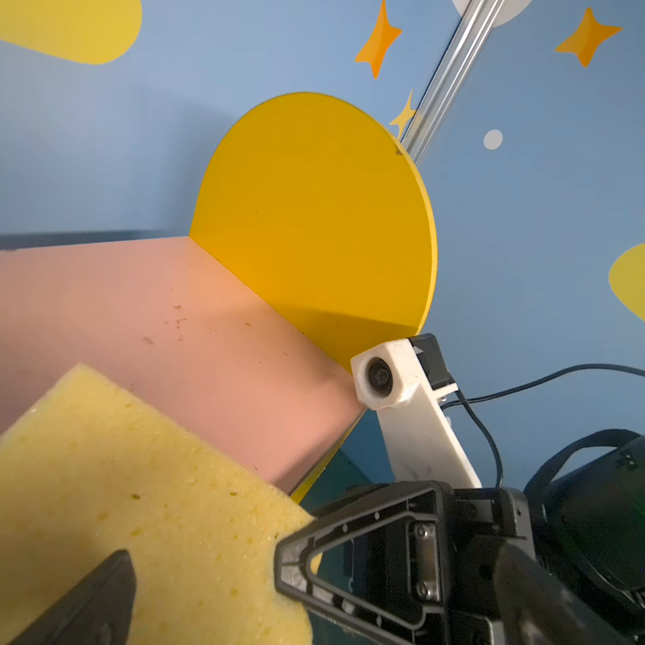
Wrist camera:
Query: If you push the sponge sideways from its left side, as seen from the camera, does it move toward the gripper or away from the gripper?
Result: Toward the gripper
Query: Hit the sponge sideways toward the nearest side edge of the frame. Which way is that, left or right?
Result: Left
